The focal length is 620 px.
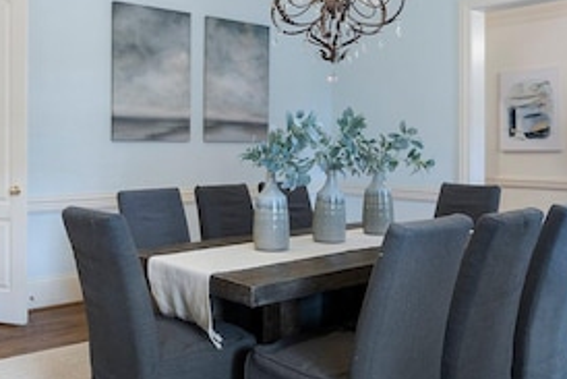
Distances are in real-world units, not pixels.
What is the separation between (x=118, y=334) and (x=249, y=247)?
2.69 ft

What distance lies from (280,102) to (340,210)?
3.13m

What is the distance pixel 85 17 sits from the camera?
4517 millimetres

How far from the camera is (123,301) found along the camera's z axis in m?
2.08

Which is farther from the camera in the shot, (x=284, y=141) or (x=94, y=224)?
(x=284, y=141)

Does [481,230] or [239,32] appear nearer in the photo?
[481,230]

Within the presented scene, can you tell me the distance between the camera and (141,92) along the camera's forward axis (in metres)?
4.86

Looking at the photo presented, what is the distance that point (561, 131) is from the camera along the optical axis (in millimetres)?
7333

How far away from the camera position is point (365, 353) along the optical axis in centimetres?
191

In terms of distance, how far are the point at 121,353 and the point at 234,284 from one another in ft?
1.56

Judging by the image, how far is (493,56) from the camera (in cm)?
793

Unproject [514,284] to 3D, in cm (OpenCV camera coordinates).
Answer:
(82, 33, 236)

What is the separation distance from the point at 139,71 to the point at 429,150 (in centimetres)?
256

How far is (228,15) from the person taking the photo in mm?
5446

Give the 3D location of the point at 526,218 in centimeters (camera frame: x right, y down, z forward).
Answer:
(82, 9, 222)

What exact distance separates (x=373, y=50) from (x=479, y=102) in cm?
113

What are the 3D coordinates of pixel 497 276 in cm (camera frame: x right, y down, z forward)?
(72, 29, 224)

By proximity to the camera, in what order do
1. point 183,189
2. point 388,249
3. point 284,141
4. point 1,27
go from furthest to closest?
point 183,189 > point 1,27 > point 284,141 > point 388,249

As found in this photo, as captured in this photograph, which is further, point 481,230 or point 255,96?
point 255,96

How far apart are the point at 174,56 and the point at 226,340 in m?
3.23

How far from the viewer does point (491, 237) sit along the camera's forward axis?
6.93 ft

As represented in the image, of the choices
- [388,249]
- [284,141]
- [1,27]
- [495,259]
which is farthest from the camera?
[1,27]

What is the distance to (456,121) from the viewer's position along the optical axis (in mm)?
5282
